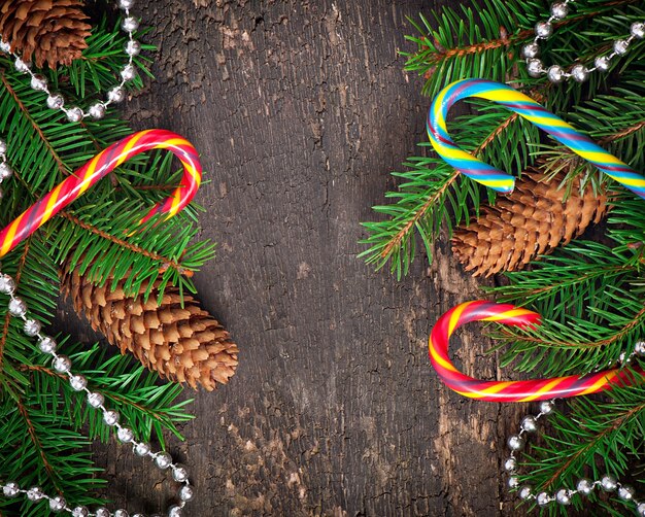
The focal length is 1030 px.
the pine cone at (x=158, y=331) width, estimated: 4.7 cm
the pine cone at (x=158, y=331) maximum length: 11.4 cm
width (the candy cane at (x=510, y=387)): 5.4 cm
